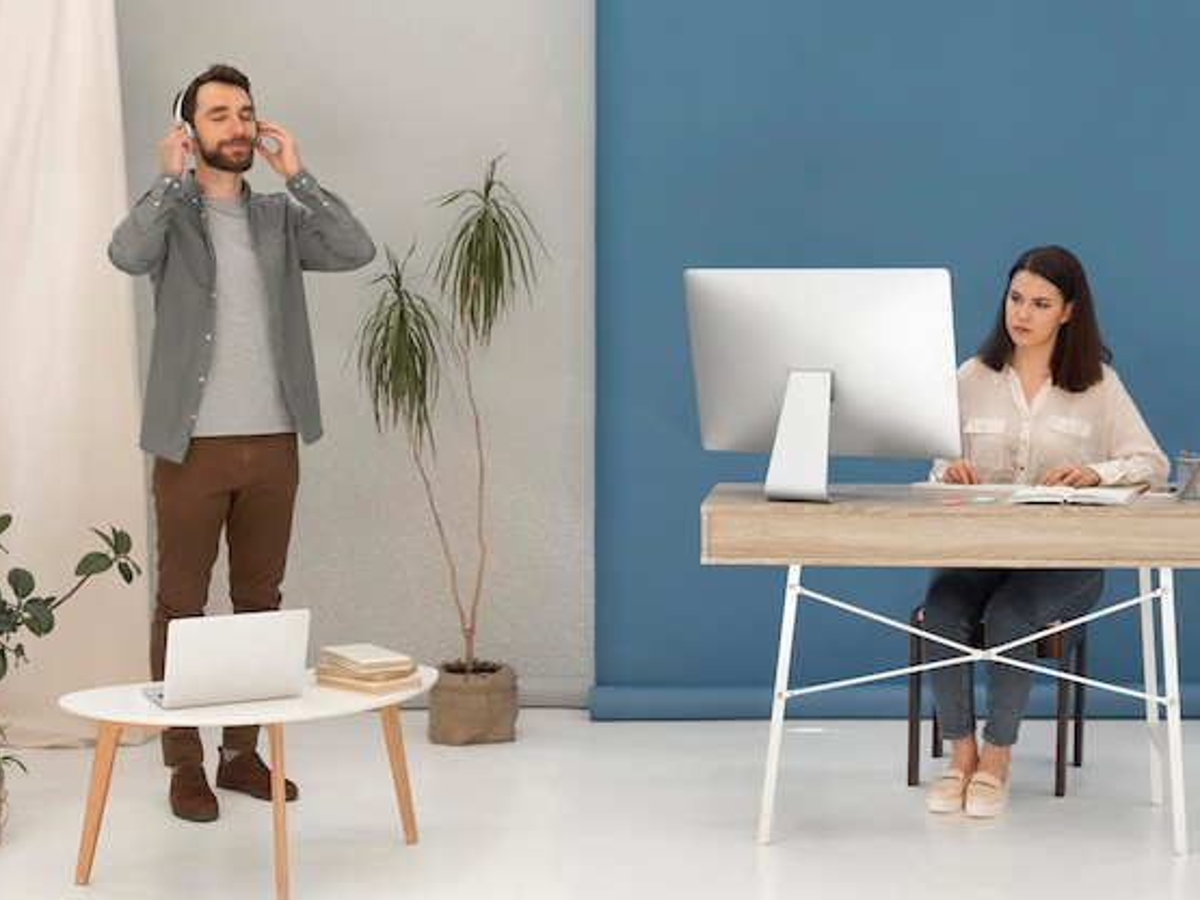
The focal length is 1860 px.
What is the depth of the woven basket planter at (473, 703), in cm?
510.5
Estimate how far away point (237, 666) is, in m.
3.65
